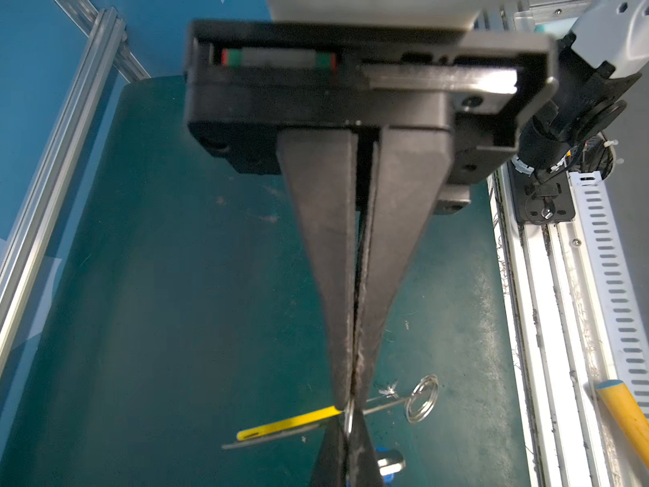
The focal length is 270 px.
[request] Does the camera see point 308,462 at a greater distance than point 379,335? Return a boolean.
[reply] True
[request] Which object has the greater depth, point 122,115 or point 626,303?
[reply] Depth comparison of point 122,115 and point 626,303: the farther is point 122,115.
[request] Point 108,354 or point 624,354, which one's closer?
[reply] Comparing point 624,354 with point 108,354, the nearer to the camera is point 624,354.
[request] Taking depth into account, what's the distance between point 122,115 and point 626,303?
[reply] Point 122,115 and point 626,303 sit about 88.3 centimeters from each other.
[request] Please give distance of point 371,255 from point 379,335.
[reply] Point 371,255 and point 379,335 are 2.4 centimeters apart.
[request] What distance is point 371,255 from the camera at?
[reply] Measured from the camera, point 371,255 is 7.7 centimeters away.
